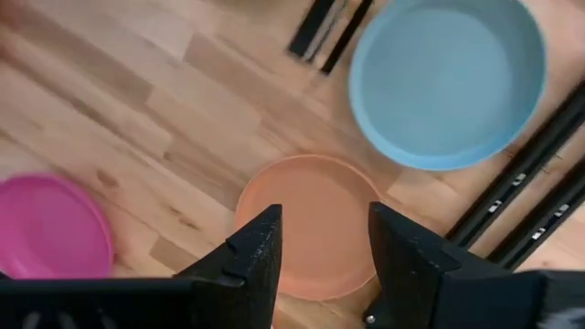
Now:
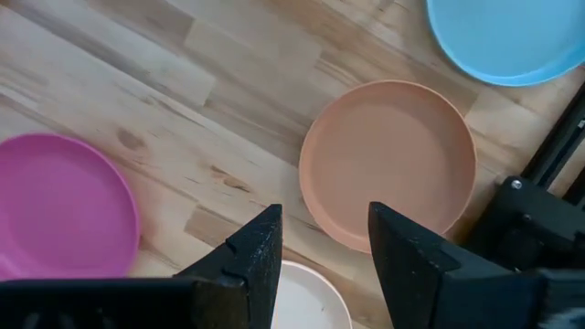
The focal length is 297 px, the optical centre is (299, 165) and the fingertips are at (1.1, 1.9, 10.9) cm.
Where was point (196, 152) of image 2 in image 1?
[157, 194]
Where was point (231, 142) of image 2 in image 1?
[185, 188]
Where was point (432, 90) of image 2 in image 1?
[354, 166]
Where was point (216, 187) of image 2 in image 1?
[173, 223]
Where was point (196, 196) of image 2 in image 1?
[158, 228]
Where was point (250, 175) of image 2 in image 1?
[200, 217]
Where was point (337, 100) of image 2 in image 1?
[272, 165]
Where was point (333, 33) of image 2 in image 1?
[271, 104]
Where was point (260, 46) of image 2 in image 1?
[208, 111]
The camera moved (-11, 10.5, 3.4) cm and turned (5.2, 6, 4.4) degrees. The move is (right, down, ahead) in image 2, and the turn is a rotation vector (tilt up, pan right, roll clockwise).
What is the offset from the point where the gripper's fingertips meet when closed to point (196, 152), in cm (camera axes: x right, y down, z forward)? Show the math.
Same point in image 1: (157, 194)
Lens distortion: small
Corrected for the turn = (157, 194) rotated by (-5.2, -6, -4.4) degrees = (118, 237)
Shift in y = 237 − 152 = 85 px
Pixels from centre = 237 − 165 = 72 px
Depth = (focal length × move down − pixels from centre × move ahead) / shift = (297 × 10.5 − 72 × 3.4) / 85 = (3118.5 − 244.8) / 85 = 2873.7 / 85 = 33.8 cm
Right of the camera = (x − centre x) × depth / focal length = (196 − 299) × 33.8 / 297 = -11.7 cm
Down from the camera = (y − centre y) × depth / focal length = (152 − 165) × 33.8 / 297 = -1.5 cm
From the fingertips = (right, down, depth) − fingertips = (-11.7, -1.5, 33.8) − (1.1, 1.9, 10.9) = (-12.8, -3.4, 22.9) cm
Between the fingers? no
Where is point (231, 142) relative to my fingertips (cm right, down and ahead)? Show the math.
Same point in image 1: (185, 188)
Lens distortion: small
Corrected for the turn = (185, 188) rotated by (-5.2, -6, -4.4) degrees = (149, 228)
Shift in y = 228 − 142 = 86 px
Pixels from centre = 228 − 165 = 63 px
Depth = (focal length × move down − pixels from centre × move ahead) / shift = (297 × 10.5 − 63 × 3.4) / 86 = (3118.5 − 214.2) / 86 = 2904.3 / 86 = 33.8 cm
Right of the camera = (x − centre x) × depth / focal length = (231 − 299) × 33.8 / 297 = -7.7 cm
Down from the camera = (y − centre y) × depth / focal length = (142 − 165) × 33.8 / 297 = -2.6 cm
From the fingertips = (right, down, depth) − fingertips = (-7.7, -2.6, 33.8) − (1.1, 1.9, 10.9) = (-8.8, -4.5, 22.9) cm
Between the fingers? no
